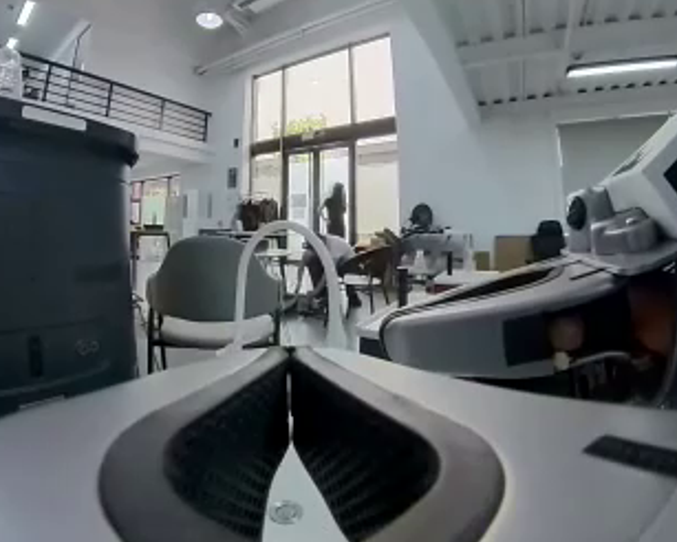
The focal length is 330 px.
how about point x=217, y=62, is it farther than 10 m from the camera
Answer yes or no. no
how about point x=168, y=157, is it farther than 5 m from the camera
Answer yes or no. yes
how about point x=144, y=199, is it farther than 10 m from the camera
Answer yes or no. no
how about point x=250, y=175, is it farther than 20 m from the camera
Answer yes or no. no
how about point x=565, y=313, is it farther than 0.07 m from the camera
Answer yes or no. yes
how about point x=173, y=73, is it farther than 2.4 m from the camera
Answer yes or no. yes
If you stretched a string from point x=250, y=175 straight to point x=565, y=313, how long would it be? 6.76 m
